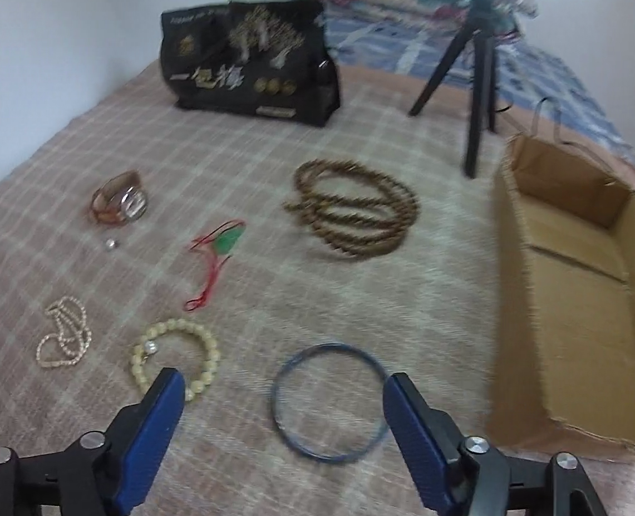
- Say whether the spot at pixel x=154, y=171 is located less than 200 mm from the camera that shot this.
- no
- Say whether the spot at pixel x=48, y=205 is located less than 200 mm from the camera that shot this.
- no
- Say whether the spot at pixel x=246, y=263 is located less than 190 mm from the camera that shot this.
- no
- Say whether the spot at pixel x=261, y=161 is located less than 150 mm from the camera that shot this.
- no
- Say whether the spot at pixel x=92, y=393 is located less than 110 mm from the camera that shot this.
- no
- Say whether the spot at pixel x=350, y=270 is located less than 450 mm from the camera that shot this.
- yes
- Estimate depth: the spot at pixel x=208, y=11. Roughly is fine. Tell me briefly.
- The distance from the camera to the spot at pixel x=208, y=11 is 325 mm.
